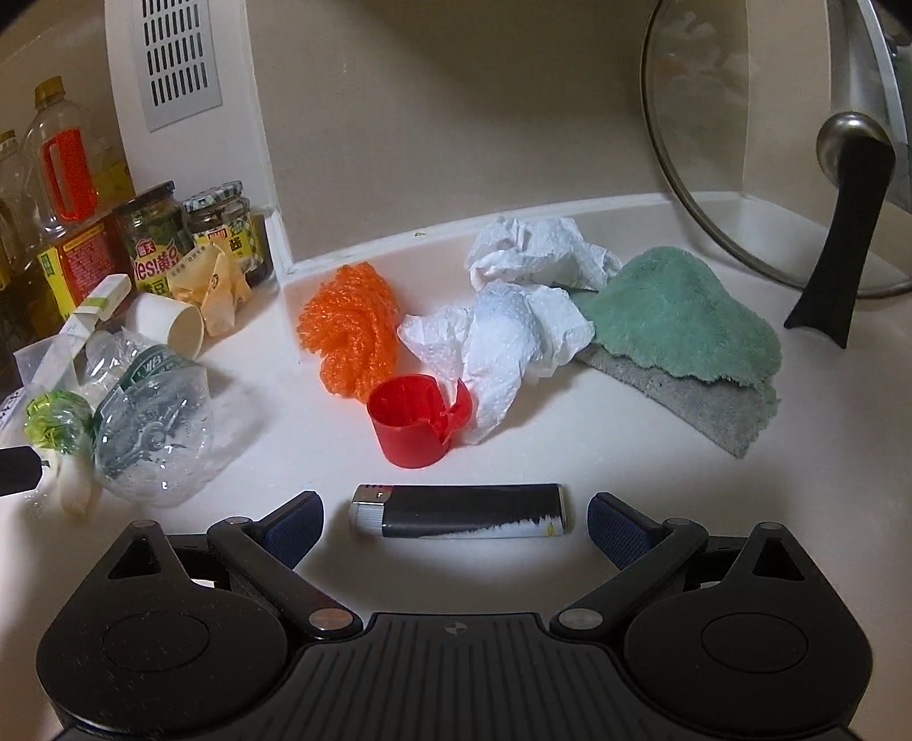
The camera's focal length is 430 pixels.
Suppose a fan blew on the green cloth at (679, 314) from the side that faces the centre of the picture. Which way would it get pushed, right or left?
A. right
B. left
A. right
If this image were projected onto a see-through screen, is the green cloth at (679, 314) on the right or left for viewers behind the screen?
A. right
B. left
B. left
